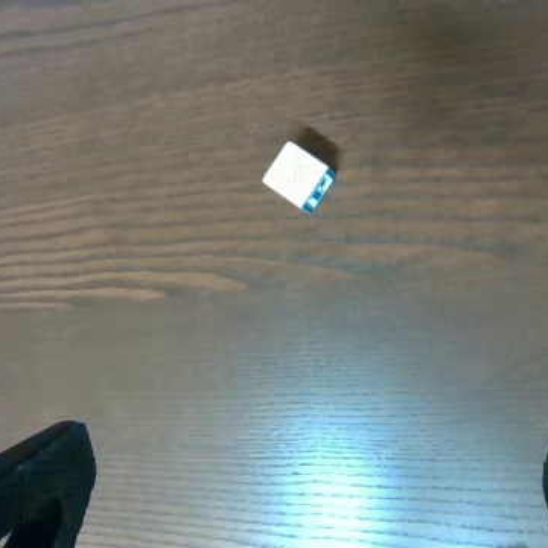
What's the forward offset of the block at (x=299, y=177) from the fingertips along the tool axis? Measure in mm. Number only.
221
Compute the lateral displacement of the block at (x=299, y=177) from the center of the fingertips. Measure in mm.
left 9
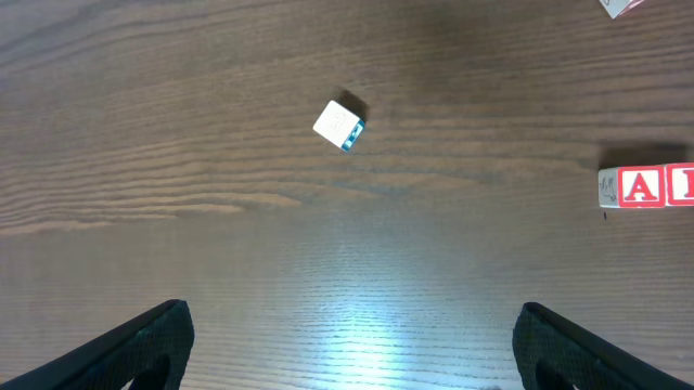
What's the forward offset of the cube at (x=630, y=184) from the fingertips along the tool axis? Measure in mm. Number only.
158
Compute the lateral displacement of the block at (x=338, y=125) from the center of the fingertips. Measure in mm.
left 9
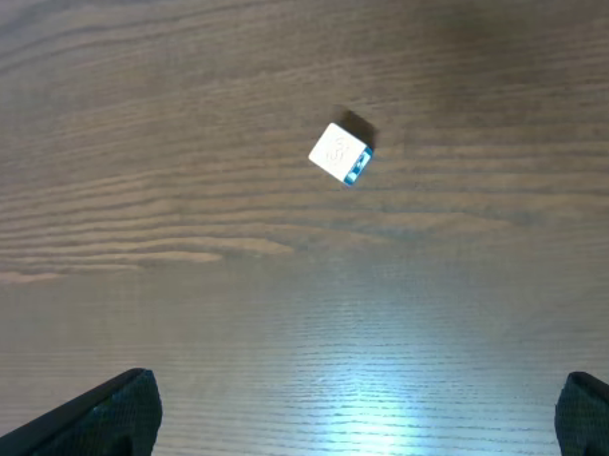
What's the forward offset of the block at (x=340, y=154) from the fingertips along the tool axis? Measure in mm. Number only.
222
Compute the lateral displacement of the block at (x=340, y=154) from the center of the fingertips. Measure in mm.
left 9
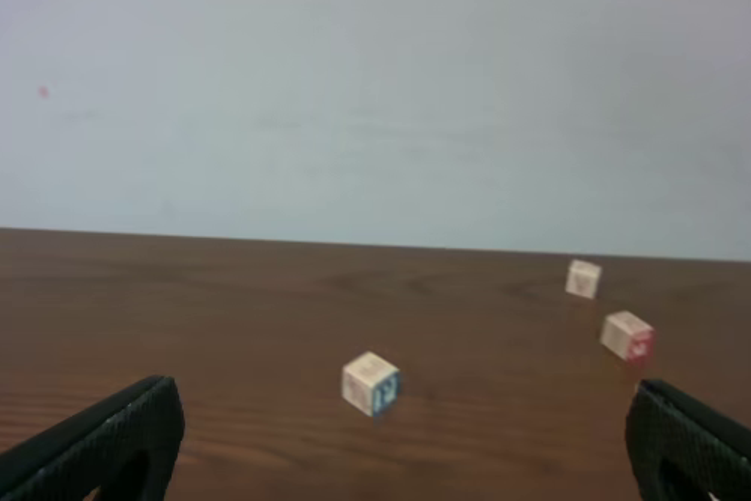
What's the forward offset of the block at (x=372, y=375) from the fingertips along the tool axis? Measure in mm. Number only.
208
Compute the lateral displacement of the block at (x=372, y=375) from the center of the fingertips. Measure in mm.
left 21
